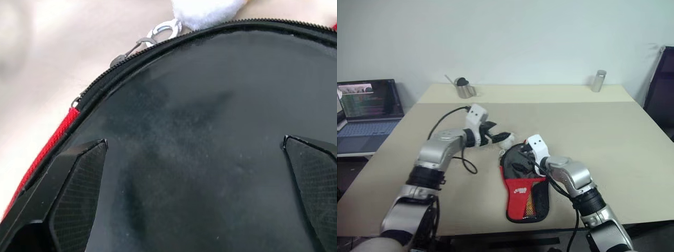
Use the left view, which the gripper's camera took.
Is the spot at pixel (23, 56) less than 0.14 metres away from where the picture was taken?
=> no
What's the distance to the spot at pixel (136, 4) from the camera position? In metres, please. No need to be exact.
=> The spot at pixel (136, 4) has a depth from the camera of 0.19 metres.
